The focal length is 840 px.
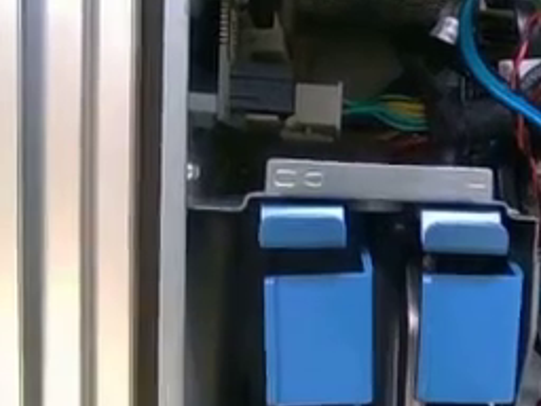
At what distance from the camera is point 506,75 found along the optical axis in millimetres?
251

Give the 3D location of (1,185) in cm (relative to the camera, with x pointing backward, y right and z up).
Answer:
(-31.8, -9.4, 0.6)

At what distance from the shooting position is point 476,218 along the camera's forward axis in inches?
6.27

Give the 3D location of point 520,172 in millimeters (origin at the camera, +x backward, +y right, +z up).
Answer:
(-236, 72, 9)

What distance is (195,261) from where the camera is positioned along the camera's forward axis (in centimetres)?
15.9

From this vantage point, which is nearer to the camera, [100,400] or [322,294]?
[322,294]

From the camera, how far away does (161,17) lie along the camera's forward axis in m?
0.149

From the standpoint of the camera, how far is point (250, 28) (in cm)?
18.5

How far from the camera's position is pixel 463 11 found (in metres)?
0.201

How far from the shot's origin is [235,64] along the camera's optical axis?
179mm

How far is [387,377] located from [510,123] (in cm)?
9.2

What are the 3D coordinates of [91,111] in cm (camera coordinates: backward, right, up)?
(-31.6, -6.2, 3.2)

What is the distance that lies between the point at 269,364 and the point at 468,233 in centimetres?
4.6

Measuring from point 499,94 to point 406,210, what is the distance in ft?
0.174

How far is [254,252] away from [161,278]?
0.067 ft

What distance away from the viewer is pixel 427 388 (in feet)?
0.529

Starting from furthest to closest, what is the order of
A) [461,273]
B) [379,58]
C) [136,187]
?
[136,187] → [379,58] → [461,273]

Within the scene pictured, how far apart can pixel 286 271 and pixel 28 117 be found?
183mm

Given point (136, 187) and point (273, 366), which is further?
point (136, 187)

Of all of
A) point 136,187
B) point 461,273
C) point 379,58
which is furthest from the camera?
point 136,187

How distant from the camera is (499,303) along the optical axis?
16.0cm

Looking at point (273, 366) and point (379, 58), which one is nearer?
point (273, 366)
